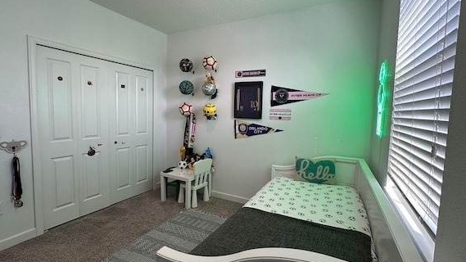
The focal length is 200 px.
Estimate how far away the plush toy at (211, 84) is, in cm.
293.8
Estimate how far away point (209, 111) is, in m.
2.955
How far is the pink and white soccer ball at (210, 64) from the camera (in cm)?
283.8
